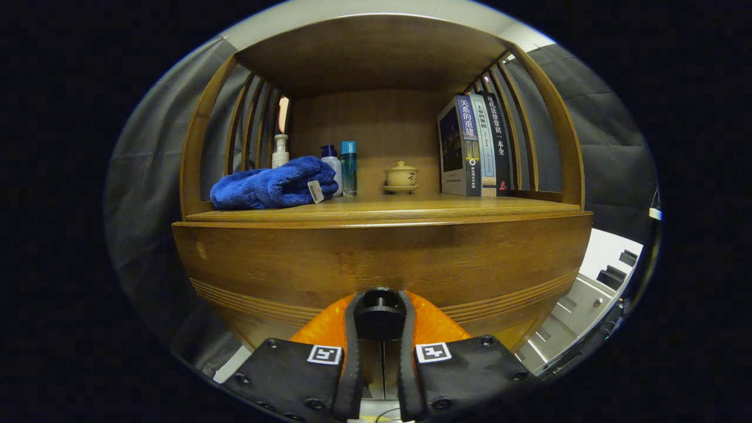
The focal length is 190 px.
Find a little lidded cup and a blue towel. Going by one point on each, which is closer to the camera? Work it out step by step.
Little lidded cup: at (402, 176), depth ≈ 43.1 cm
Blue towel: at (273, 187), depth ≈ 19.4 cm
Compare the depths: 19.4 < 43.1
Answer: blue towel
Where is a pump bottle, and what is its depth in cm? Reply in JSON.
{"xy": [279, 151], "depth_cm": 41.2}
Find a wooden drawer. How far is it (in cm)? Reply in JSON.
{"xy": [382, 258], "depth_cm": 17.6}
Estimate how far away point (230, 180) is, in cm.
23.7
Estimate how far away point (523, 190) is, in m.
0.297
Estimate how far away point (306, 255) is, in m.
0.174
